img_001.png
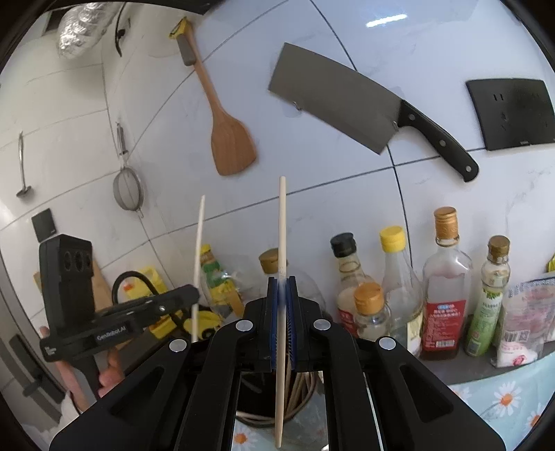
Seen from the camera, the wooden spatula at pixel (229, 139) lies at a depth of 33.2 cm.
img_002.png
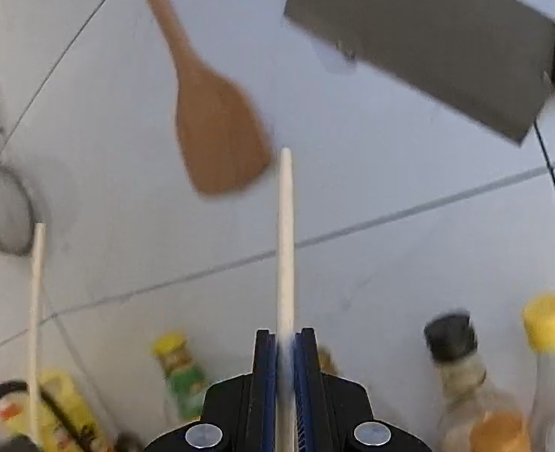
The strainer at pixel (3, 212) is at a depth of 63.7 cm.
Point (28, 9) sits 50.6 cm from the camera.
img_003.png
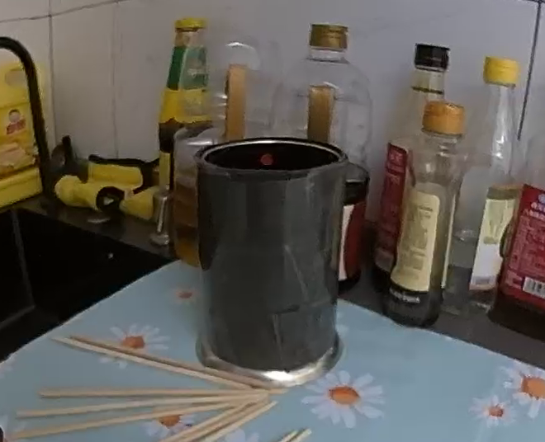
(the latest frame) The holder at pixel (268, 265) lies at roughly 33.7 cm from the camera.
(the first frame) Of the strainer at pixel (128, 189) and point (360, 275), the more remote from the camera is the strainer at pixel (128, 189).
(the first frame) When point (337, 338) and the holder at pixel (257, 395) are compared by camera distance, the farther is the holder at pixel (257, 395).
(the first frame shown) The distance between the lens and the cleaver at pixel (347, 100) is 21.8 cm.
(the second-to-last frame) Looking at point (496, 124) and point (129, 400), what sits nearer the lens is point (496, 124).
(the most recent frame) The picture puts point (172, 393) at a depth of 35.9 cm.
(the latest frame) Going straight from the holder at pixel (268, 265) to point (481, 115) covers 23.8 cm.
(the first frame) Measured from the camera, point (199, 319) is 60.9 cm away.
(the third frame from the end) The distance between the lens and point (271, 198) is 35.1 cm.
